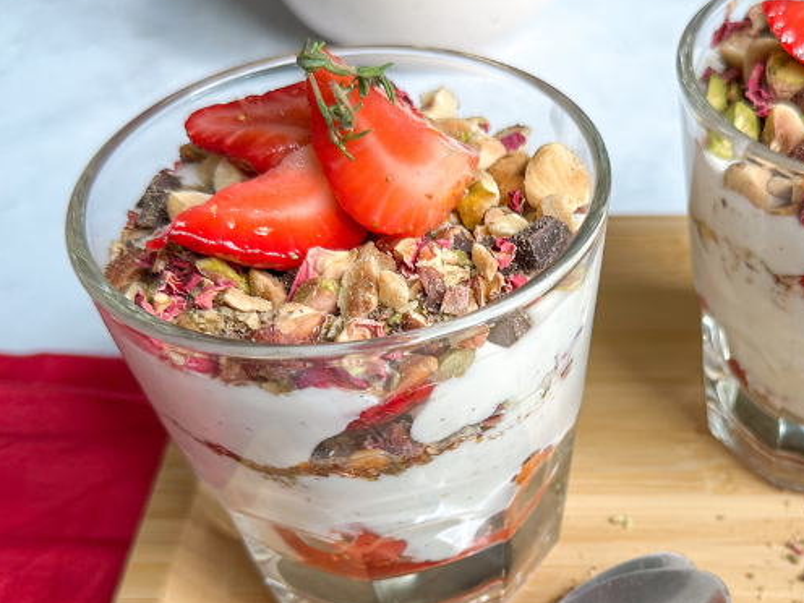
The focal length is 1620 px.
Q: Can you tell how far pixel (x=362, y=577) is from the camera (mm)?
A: 290 mm
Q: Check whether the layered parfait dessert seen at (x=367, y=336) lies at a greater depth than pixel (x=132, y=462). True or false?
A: False
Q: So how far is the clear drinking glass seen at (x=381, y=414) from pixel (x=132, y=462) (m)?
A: 0.109 m
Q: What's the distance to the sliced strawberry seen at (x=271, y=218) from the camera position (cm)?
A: 25.4 cm
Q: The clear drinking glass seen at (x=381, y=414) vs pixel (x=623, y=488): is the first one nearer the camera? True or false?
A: True
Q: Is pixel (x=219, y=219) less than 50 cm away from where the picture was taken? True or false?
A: True
